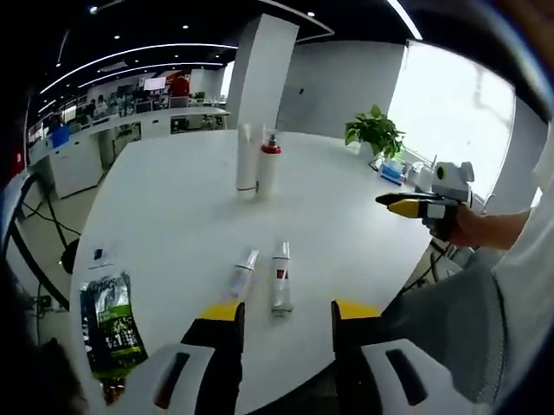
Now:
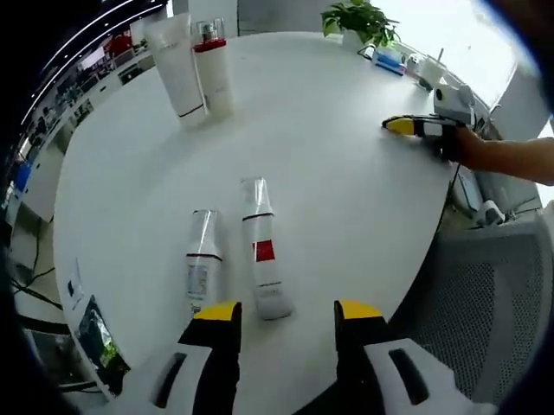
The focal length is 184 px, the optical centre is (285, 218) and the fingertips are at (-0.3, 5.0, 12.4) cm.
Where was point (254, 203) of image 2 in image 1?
[281, 252]
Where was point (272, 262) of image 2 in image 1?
[288, 279]
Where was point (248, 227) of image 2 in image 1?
[276, 263]
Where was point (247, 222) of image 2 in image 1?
[275, 260]
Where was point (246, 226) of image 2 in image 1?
[274, 262]
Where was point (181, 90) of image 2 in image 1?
[247, 172]
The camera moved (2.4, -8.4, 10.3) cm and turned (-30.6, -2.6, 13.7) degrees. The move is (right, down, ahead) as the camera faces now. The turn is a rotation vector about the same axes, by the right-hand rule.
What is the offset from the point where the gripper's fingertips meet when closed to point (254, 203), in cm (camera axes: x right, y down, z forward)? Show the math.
Same point in image 1: (281, 252)
Lens distortion: small
Corrected for the turn = (281, 252) rotated by (30.6, 2.6, -13.7) degrees = (286, 150)
Parallax in y = 150 − 203 = -53 px
Pixels from centre = 150 − 218 = -68 px
Depth = (focal length × move down − pixels from centre × move ahead) / parallax = (184 × (-8.4) − (-68) × 10.3) / (-53) = (-1545.6 − (-700.4)) / (-53) = -845.2 / (-53) = 15.9 cm
Right of the camera = (x − centre x) × depth / focal length = (254 − 285) × 15.9 / 184 = -2.7 cm
Down from the camera = (y − centre y) × depth / focal length = (203 − 218) × 15.9 / 184 = -1.3 cm
Offset = (right, down, depth) − fingertips = (-2.7, -1.3, 15.9) − (-0.3, 5.0, 12.4) = (-2.4, -6.3, 3.5) cm
Between the fingers? no
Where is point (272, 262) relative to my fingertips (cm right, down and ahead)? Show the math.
Same point in image 1: (288, 279)
Lens distortion: small
Corrected for the turn = (288, 279) rotated by (30.6, 2.6, -13.7) degrees = (299, 176)
Parallax in y = 176 − 262 = -86 px
Pixels from centre = 176 − 218 = -42 px
Depth = (focal length × move down − pixels from centre × move ahead) / parallax = (184 × (-8.4) − (-42) × 10.3) / (-86) = (-1545.6 − (-432.6)) / (-86) = -1113 / (-86) = 12.9 cm
Right of the camera = (x − centre x) × depth / focal length = (272 − 285) × 12.9 / 184 = -0.9 cm
Down from the camera = (y − centre y) × depth / focal length = (262 − 218) × 12.9 / 184 = 3.1 cm
Offset = (right, down, depth) − fingertips = (-0.9, 3.1, 12.9) − (-0.3, 5.0, 12.4) = (-0.6, -1.9, 0.5) cm
Between the fingers? no
